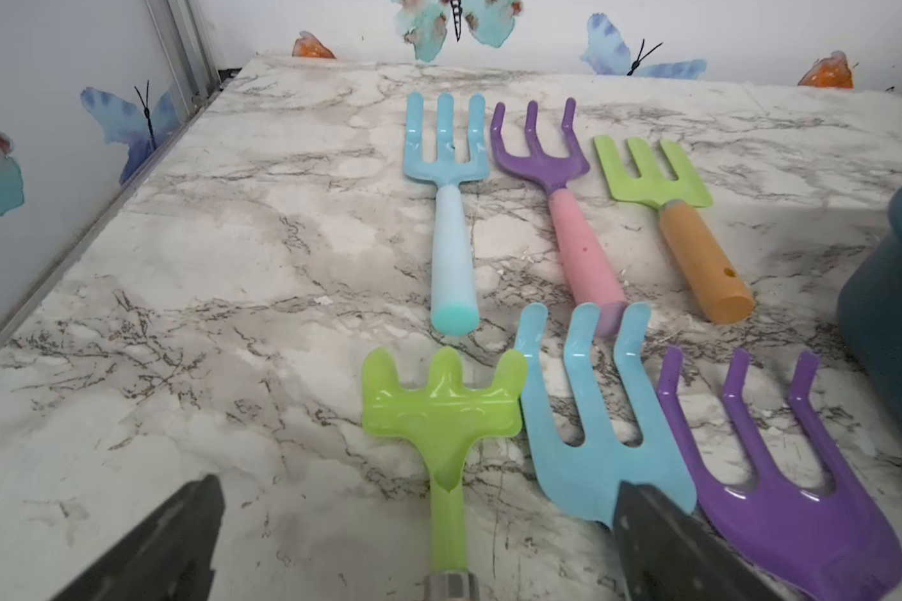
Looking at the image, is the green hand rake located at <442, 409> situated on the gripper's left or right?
right

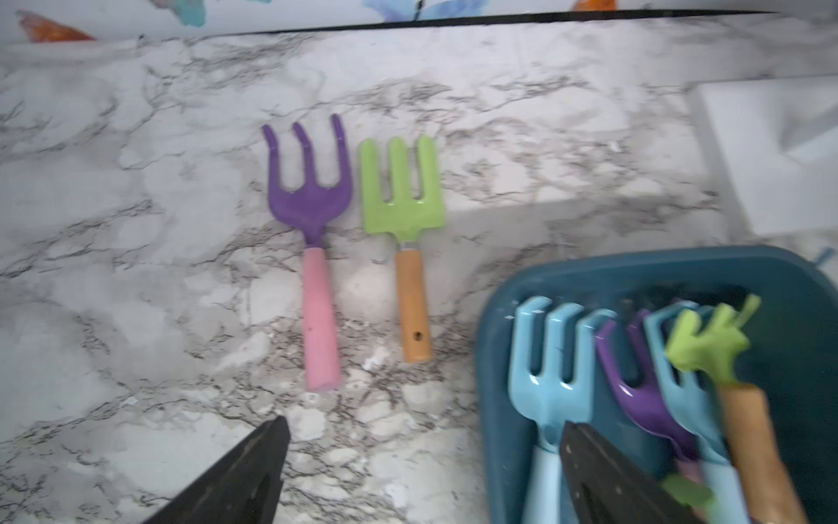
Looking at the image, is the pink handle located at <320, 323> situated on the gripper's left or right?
left

